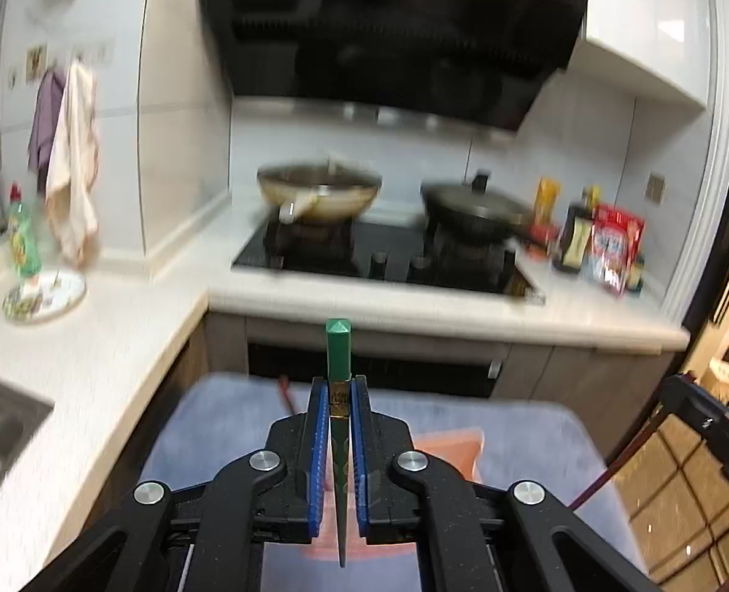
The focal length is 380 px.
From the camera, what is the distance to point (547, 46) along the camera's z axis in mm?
691

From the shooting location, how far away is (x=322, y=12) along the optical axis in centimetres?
68.5

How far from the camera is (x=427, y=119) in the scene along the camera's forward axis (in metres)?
1.06

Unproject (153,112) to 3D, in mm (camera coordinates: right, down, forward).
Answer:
(-421, -371, 608)

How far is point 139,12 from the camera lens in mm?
453

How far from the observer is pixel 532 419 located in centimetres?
60.6

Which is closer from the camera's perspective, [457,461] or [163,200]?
[457,461]

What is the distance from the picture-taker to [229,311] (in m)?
0.76

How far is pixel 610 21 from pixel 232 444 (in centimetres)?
120.8

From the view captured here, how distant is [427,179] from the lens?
1214 millimetres

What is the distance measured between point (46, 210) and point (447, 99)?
107.5 cm

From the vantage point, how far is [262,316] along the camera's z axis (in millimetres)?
762

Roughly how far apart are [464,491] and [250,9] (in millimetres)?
968

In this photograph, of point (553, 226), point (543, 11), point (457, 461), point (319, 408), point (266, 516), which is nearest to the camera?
point (266, 516)

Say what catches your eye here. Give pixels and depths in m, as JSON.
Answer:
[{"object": "blue-grey mat", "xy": [227, 419], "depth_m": 0.518}, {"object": "lidded pan", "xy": [476, 204], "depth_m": 0.864}, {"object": "wok", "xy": [320, 189], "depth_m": 0.828}, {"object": "orange-pink holder", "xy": [451, 446], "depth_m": 0.374}, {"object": "plate", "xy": [43, 290], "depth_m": 0.588}, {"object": "green chopstick", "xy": [338, 357], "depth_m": 0.113}]

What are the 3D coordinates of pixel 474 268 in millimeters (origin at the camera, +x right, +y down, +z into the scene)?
(299, -74, 999)

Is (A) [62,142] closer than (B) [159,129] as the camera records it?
Yes

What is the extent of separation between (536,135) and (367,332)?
935mm
